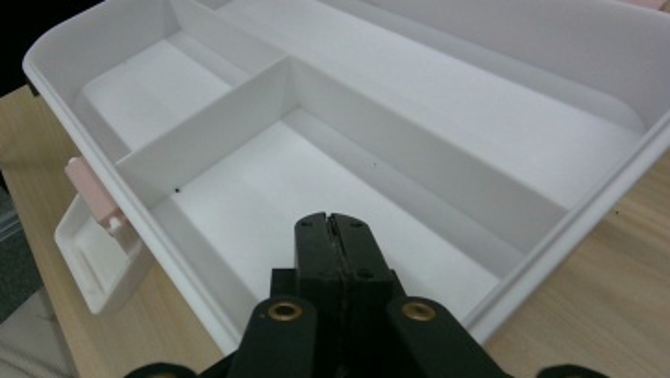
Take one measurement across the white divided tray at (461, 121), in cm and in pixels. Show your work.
True size ≈ 12.6 cm
Opposite edges: (97, 176), (641, 176)
Size in the image = 641 - 97 = 544 px
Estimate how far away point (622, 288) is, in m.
0.20
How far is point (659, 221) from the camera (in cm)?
22.0
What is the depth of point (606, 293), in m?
0.20
